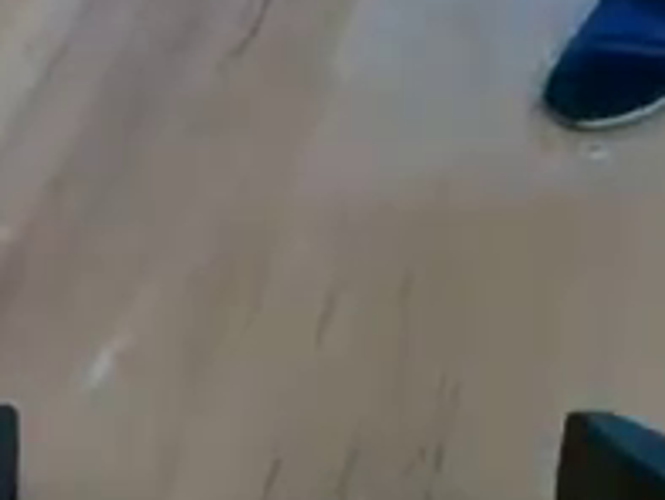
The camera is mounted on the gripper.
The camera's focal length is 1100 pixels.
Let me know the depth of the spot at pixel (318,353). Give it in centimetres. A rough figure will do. Close to 13 centimetres.
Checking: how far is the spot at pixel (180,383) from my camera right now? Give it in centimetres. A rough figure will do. 12 centimetres.
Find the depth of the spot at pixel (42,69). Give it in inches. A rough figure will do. Maybe 6 inches.
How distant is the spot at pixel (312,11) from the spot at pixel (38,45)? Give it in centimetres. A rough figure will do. 4 centimetres or so.
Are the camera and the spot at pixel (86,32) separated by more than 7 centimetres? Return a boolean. true
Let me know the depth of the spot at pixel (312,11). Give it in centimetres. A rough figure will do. About 16 centimetres.
